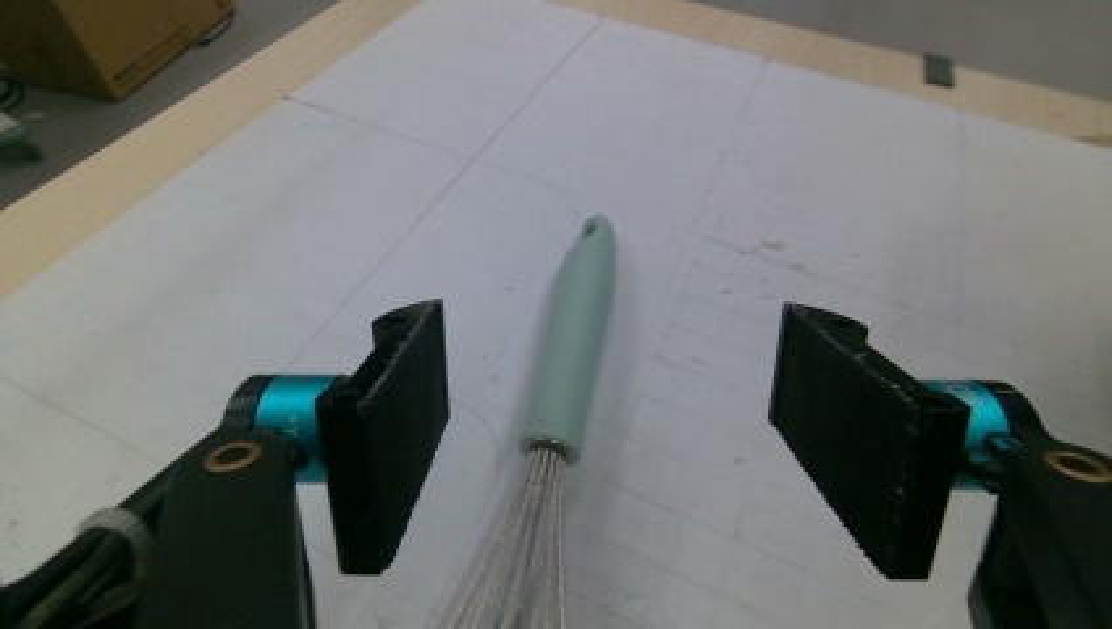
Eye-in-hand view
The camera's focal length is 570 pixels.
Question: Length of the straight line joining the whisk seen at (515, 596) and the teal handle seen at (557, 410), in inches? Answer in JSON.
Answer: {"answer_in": 2.4}

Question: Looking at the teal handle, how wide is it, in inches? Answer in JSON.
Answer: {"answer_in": 0.9}

